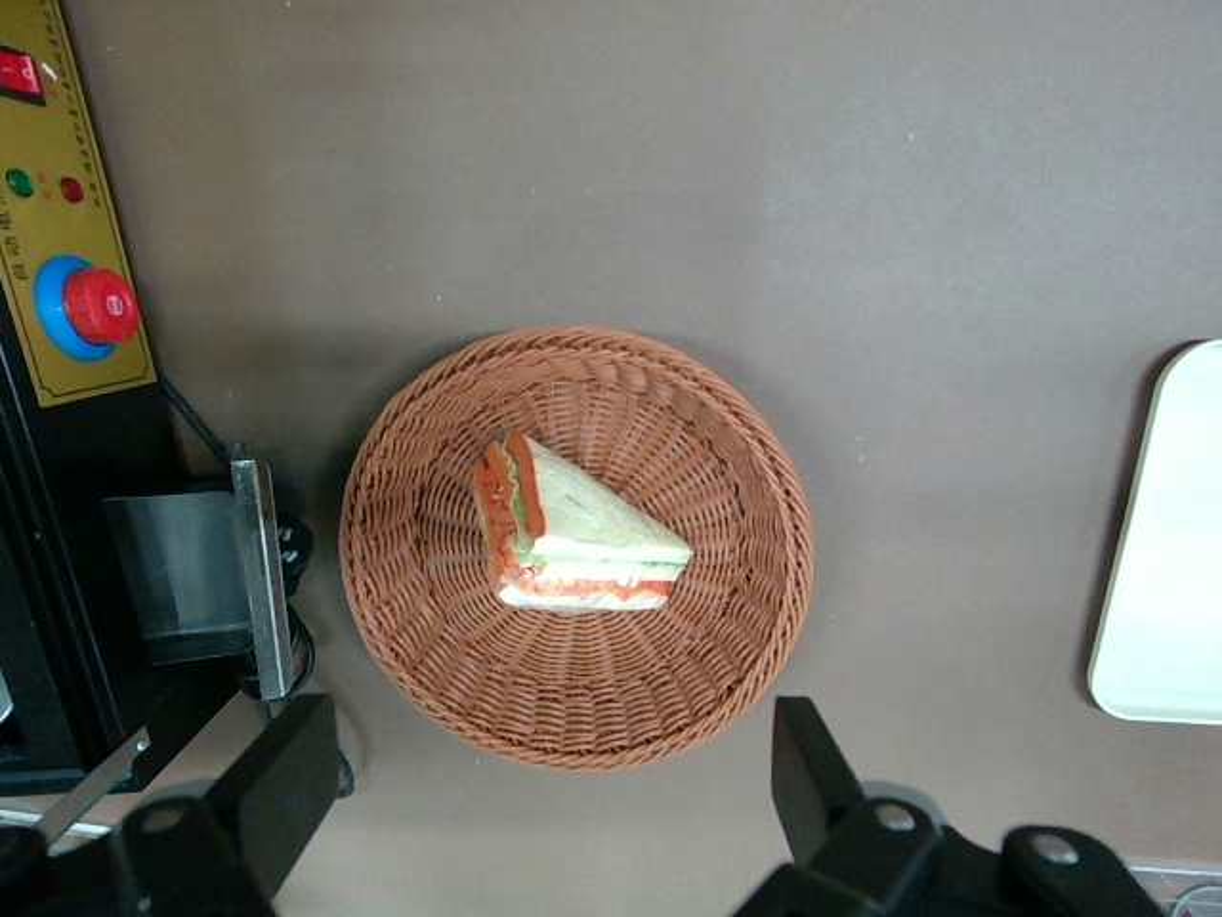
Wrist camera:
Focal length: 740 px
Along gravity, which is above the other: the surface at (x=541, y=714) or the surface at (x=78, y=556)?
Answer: The surface at (x=78, y=556) is higher.
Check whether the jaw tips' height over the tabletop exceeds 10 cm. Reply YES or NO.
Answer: YES
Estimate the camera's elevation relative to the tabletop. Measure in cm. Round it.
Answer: It's 48 cm up.
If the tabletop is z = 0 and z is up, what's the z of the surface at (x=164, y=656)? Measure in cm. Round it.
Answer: Its height is 8 cm.
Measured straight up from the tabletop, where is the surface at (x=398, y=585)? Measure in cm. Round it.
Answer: Its height is 3 cm.
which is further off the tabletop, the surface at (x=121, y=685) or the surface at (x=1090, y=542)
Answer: The surface at (x=121, y=685) is higher.
